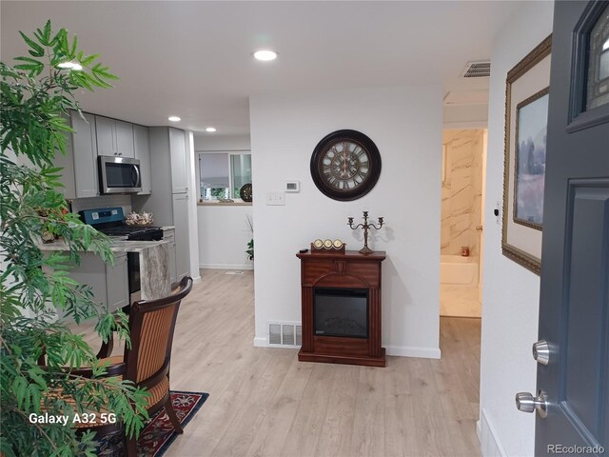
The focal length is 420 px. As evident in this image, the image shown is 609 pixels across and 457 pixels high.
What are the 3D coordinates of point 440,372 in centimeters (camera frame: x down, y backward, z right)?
(112, -328, 105)

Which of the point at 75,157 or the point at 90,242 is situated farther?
the point at 75,157

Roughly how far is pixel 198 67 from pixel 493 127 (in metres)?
1.85

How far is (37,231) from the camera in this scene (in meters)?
1.08

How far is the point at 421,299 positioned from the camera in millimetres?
3551

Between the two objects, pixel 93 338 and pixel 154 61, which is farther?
pixel 93 338

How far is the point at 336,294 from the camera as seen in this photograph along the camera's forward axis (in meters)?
3.46

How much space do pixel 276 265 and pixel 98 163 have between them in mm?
2553

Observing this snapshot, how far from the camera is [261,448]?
92.5 inches

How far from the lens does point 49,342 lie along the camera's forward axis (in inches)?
42.3

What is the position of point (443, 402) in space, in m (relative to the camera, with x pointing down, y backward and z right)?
(1.16, -2.82, 0.93)

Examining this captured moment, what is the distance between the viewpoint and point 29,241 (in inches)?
41.5

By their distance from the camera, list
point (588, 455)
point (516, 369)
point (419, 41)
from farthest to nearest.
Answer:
point (419, 41), point (516, 369), point (588, 455)

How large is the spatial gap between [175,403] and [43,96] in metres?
2.34

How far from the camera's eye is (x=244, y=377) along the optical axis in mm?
3242

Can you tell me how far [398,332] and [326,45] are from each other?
238 cm

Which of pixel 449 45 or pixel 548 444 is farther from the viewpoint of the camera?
pixel 449 45

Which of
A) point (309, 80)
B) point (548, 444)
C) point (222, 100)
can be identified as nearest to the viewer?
point (548, 444)

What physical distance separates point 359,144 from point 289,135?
0.60m

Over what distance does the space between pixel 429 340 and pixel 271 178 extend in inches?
76.0

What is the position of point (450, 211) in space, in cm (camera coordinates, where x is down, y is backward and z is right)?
(-26, -655, 226)

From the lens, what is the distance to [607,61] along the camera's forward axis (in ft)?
2.48

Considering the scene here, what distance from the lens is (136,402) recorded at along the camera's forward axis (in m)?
1.17
